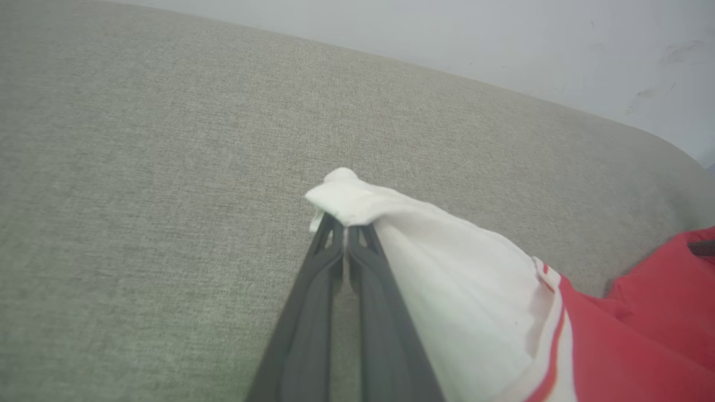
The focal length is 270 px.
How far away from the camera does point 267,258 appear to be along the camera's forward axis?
0.446ft

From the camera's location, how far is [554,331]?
0.454ft

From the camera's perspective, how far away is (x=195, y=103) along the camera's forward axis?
0.196 metres

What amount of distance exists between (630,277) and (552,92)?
536mm

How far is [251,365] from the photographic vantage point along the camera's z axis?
0.356 feet

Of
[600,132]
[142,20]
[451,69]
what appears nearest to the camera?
[142,20]

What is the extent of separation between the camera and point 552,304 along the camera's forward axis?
0.493 ft

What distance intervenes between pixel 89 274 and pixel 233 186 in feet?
0.242

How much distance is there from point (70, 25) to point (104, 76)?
4.27 inches

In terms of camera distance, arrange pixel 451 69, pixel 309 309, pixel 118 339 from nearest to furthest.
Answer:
pixel 309 309 → pixel 118 339 → pixel 451 69

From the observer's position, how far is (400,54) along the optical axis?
0.513 m

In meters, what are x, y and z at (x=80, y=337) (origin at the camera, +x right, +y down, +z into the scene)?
(-0.106, 0.058, 0.100)

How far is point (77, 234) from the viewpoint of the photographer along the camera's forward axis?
0.400 feet

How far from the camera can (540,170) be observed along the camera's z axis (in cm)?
24.7

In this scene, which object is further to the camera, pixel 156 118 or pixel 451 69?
pixel 451 69

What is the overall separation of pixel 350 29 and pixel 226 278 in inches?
18.91

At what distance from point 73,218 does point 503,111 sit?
371 mm

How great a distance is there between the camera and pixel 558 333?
0.139m

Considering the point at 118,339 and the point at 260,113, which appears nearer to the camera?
the point at 118,339

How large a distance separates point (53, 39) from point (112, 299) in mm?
254

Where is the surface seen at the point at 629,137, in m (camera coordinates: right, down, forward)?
(0.390, -0.074, 0.373)

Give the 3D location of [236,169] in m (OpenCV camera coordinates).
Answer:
(-0.072, -0.012, 0.166)

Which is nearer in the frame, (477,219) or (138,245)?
(138,245)
